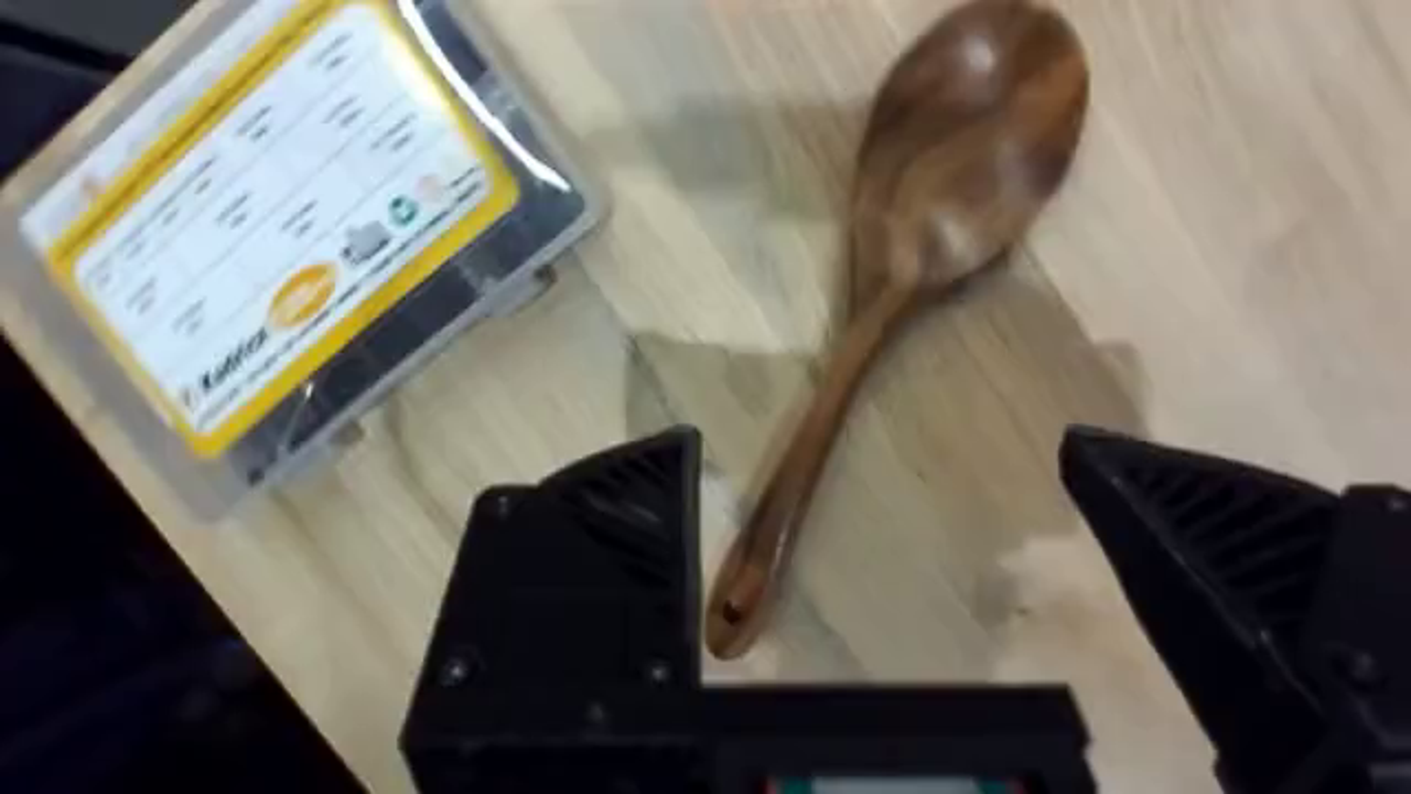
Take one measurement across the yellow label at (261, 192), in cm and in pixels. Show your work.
True size ≈ 9.8 cm
Edge pixels: (189, 106), (369, 321)
Size in the image = sqrt((369 - 189)^2 + (321 - 106)^2) = 280 px
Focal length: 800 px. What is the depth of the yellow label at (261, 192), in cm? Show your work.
Distance from the camera = focal length * true size / size in the image = 800 * 9.8 / 280 = 28.0 cm
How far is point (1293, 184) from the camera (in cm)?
27.7
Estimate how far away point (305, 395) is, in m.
0.29
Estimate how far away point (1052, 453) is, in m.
0.30
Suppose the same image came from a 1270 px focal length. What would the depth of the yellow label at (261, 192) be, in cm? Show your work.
Distance from the camera = focal length * true size / size in the image = 1270 * 9.8 / 280 = 44.5 cm
